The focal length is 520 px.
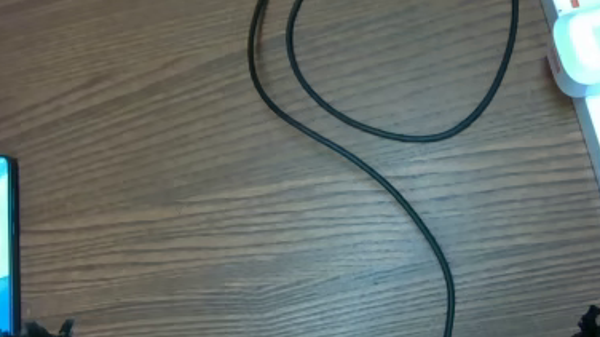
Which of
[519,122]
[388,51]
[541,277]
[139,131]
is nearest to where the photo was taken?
[541,277]

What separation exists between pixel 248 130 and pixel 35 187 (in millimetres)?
188

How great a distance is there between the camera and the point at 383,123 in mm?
382

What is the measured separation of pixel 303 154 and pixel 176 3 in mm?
180

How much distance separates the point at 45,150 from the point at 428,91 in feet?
1.05

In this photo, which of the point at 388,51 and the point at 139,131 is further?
the point at 139,131

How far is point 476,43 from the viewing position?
0.38m

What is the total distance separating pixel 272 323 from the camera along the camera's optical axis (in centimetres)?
36.9

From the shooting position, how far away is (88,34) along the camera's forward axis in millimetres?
463

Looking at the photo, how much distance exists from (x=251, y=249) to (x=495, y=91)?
0.21 metres

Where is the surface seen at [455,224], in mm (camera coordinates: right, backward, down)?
(108, -355, 39)

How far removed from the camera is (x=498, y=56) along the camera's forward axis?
373 millimetres

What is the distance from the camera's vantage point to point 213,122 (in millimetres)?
415

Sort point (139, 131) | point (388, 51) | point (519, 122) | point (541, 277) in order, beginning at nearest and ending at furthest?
point (541, 277) → point (519, 122) → point (388, 51) → point (139, 131)

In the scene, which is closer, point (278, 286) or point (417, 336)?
point (417, 336)

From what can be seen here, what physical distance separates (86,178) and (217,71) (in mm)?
138

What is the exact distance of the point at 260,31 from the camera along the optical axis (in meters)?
0.42

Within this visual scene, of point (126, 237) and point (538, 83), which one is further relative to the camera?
point (126, 237)

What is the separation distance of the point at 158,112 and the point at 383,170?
19.0cm

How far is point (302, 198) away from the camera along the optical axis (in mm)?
384

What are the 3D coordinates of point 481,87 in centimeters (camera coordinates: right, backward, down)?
(13.2, -37.2, -5.9)

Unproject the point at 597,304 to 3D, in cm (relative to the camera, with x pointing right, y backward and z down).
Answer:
(19.2, -32.3, 8.7)

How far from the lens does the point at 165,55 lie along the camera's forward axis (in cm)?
43.9
